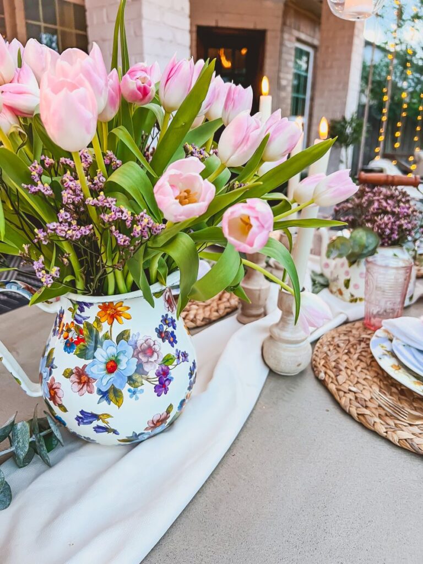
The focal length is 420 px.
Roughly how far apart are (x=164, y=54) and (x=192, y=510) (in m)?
2.35

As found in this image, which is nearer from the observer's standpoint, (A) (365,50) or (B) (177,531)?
(B) (177,531)

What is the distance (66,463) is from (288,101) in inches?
234

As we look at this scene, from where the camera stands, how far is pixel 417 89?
20.0ft

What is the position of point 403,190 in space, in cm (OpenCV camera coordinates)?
(44, -21, 94)

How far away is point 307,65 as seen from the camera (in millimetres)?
6164

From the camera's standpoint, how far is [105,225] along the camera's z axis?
36 cm

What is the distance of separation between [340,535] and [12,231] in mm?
431

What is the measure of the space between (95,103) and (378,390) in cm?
52

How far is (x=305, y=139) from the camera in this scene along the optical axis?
6141 mm

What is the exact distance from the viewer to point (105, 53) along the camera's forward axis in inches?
90.4

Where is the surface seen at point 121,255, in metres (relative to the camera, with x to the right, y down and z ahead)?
(-0.08, -0.02, 0.39)

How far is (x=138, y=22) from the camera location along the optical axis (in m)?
2.08

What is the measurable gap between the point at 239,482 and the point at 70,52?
45 cm

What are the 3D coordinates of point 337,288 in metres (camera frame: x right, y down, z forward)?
(0.28, 0.01, 0.92)

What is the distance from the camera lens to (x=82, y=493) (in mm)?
427

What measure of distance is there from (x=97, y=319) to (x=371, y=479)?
0.35m

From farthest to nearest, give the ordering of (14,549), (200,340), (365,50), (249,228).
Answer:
(365,50) → (200,340) → (14,549) → (249,228)

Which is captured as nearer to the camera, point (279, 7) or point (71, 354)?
point (71, 354)

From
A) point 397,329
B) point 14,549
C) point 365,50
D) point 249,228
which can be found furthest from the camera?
point 365,50

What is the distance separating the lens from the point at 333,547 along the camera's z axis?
1.26 feet

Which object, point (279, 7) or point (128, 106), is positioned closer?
point (128, 106)

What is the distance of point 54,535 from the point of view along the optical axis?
38 centimetres
